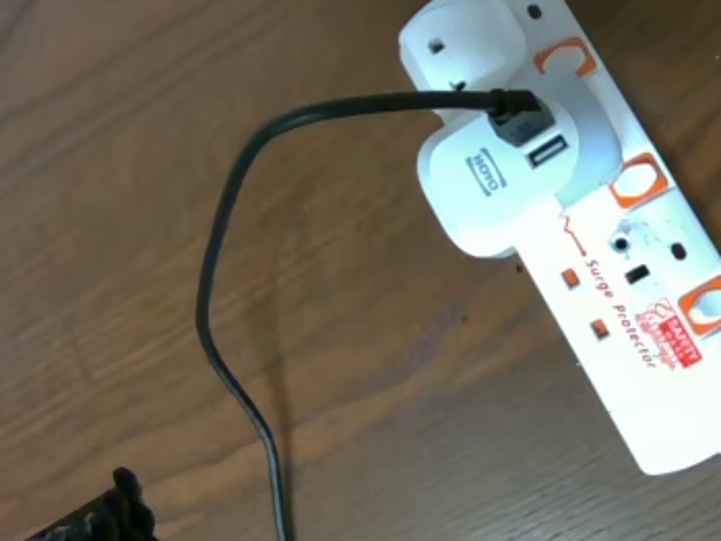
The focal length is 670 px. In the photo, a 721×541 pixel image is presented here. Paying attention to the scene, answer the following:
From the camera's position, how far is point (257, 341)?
326 millimetres

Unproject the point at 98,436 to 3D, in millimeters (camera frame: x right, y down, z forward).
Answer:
(-129, 84, 359)

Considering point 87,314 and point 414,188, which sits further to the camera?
point 87,314

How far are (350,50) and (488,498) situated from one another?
0.209 metres

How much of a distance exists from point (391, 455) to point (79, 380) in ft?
0.557

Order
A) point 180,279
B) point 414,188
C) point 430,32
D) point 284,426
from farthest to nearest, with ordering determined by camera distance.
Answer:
point 180,279 > point 284,426 > point 414,188 > point 430,32

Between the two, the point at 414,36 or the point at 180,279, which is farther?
the point at 180,279

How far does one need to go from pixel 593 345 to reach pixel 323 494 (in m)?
0.145

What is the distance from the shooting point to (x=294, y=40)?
12.71 inches

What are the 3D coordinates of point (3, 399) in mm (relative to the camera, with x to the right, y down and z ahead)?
(-184, 68, 383)

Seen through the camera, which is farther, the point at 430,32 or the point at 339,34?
the point at 339,34

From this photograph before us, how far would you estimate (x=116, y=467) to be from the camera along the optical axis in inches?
13.88

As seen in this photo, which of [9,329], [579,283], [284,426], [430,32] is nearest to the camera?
[579,283]

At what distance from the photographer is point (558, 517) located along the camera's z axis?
269 mm

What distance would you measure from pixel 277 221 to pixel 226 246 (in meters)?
0.029

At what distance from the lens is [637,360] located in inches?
9.24

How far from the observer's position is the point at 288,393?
319mm

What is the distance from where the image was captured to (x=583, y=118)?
21.4 cm

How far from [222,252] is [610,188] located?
7.28 inches

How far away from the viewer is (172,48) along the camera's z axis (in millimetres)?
348

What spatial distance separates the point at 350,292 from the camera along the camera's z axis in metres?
0.308

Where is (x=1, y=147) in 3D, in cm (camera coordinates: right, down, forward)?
(-18.6, -6.5, 38.8)

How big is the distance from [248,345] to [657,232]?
7.57 inches
